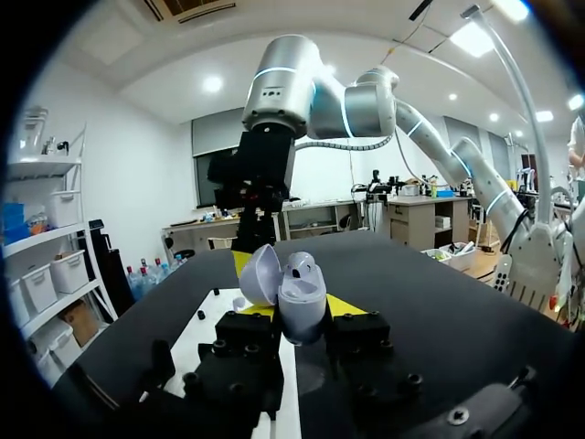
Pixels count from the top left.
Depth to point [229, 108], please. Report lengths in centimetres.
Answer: 255.2 centimetres.
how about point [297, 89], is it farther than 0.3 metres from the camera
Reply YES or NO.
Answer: NO.
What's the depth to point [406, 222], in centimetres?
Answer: 165.8 centimetres.
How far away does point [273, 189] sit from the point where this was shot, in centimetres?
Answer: 22.5 centimetres.
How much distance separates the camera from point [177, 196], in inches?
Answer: 102.9 inches.
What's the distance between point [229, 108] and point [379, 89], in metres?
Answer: 3.114 metres.
